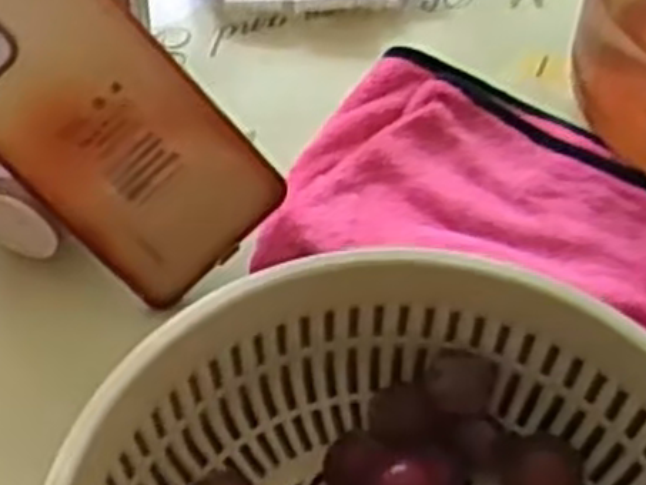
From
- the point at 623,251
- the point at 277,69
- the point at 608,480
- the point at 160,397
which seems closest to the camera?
the point at 160,397

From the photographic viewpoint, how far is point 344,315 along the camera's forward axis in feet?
1.345

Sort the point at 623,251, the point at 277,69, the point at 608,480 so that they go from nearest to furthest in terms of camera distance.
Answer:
the point at 608,480, the point at 623,251, the point at 277,69

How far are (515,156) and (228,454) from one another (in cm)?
18.4

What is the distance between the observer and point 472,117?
515mm

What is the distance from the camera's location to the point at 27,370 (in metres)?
0.453

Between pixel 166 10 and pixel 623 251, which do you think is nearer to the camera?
pixel 623 251

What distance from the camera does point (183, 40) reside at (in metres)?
0.555

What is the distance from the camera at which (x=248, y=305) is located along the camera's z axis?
385 mm

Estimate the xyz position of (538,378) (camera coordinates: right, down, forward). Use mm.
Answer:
(78, 49, 416)

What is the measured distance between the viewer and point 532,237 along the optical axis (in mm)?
473

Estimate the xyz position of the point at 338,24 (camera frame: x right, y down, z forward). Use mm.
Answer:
(8, -109, 563)

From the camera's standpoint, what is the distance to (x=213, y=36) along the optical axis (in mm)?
556

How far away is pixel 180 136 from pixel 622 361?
18.5 centimetres

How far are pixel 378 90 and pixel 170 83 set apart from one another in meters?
0.122

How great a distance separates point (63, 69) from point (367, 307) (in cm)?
14.4

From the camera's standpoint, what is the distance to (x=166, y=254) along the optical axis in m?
0.450

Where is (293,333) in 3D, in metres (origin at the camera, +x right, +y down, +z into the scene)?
(-0.011, 0.033, 0.409)

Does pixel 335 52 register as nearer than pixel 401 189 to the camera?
No

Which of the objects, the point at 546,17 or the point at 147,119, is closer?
the point at 147,119

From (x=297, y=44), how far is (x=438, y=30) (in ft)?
0.232

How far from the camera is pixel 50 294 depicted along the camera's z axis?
1.545ft

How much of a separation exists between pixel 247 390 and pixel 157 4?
24.3cm
